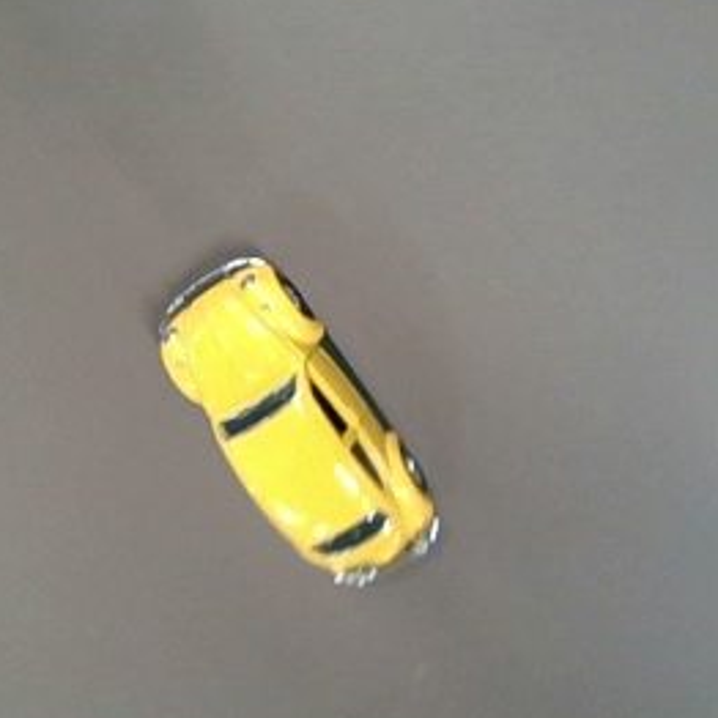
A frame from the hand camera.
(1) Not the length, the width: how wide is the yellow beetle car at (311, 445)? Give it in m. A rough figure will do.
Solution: roughly 0.05 m
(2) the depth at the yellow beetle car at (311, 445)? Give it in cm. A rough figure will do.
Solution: roughly 32 cm
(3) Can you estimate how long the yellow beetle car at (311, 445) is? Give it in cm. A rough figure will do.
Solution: roughly 11 cm
